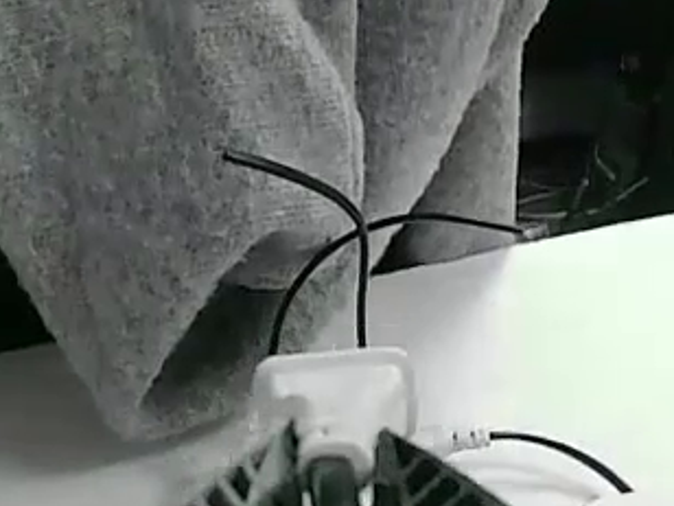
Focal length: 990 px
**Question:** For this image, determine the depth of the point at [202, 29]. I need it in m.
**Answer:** 0.301 m.

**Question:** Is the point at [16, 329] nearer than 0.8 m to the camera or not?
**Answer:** Yes

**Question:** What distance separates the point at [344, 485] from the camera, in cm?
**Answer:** 12.2 cm or so.

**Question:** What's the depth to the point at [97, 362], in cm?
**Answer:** The camera is 33.6 cm from the point at [97, 362].

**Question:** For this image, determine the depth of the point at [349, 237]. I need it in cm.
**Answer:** It's roughly 34.5 cm from the lens.

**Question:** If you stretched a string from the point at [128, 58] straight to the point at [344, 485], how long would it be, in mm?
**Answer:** Looks like 216 mm.

